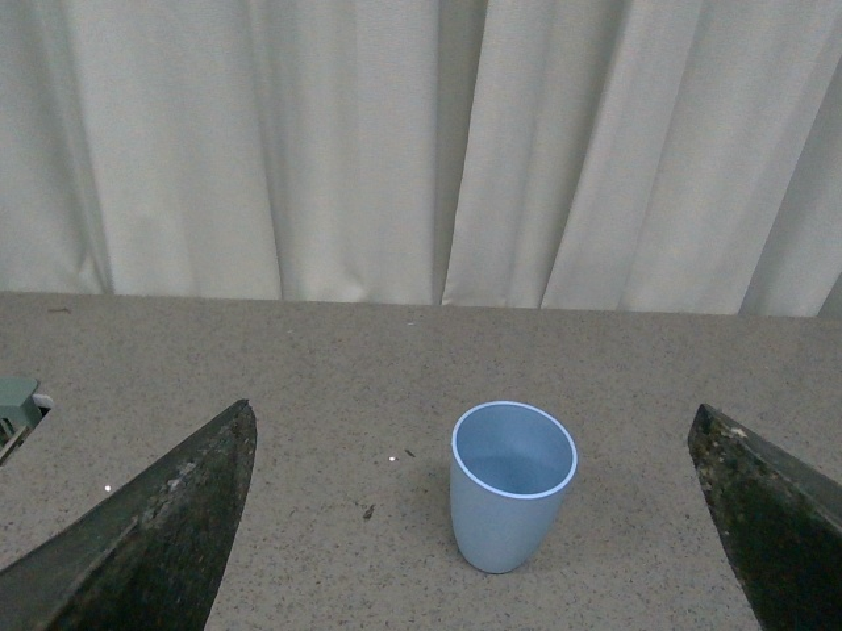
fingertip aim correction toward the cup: right by 0.058 metres, down by 0.211 metres
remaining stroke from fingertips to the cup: 0.200 metres
